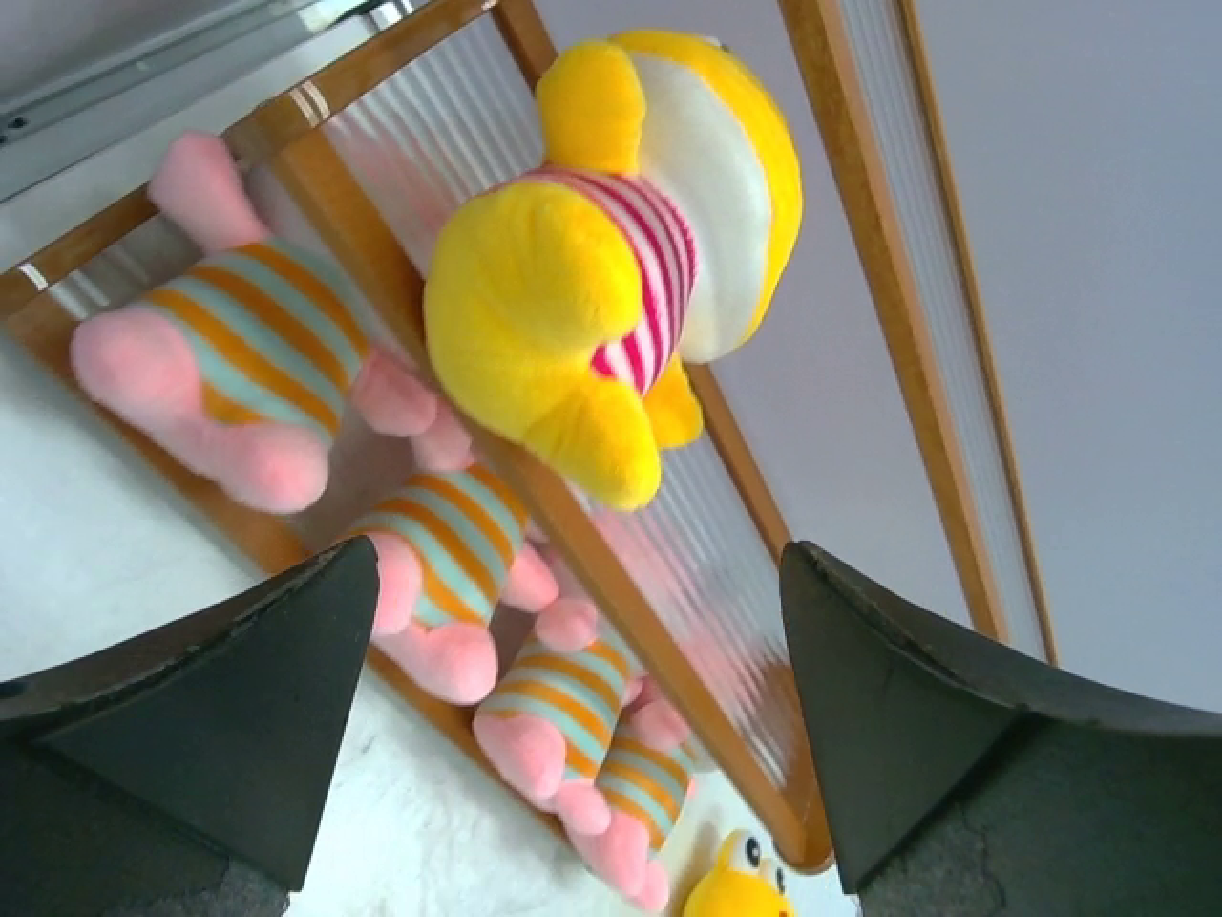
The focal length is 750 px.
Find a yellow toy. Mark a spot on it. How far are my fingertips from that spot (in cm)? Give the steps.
Where the fingertips would meet: at (581, 553), depth: about 14.9 cm
Yellow toy: at (625, 262), depth: about 18.7 cm
Ahead = object depth - fingertip depth = 18.7 - 14.9 = 3.8 cm
Right of the fingertips: about 1.0 cm
Down from the fingertips: about -6.8 cm
Distance = sqrt(ahead^2 + right^2 + down^2) = sqrt(3.8^2 + 1.0^2 + (-6.8)^2) = 7.9 cm
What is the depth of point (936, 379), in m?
0.228
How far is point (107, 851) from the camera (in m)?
0.070
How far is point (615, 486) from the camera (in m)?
0.221
